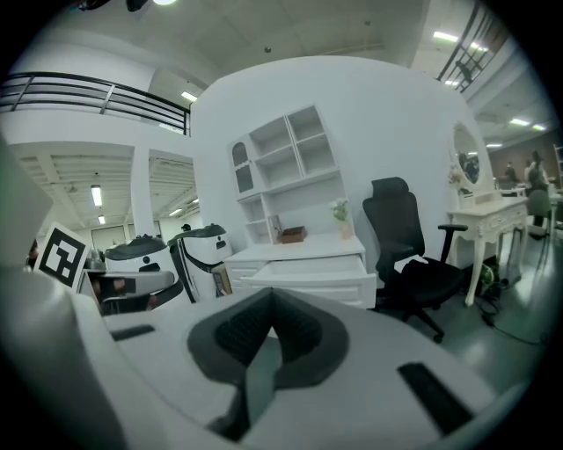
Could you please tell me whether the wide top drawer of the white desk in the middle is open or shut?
Pulled open

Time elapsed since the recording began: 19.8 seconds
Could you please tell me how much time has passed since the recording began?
The elapsed time since the recording began is 19.8 seconds.

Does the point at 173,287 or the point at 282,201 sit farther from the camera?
The point at 282,201

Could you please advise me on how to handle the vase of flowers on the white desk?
Please grip the vase gently around its body and keep it upright so the flowers are not disturbed.

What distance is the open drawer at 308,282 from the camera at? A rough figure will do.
Roughly 474 millimeters

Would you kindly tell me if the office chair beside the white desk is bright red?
No, the office chair is black.

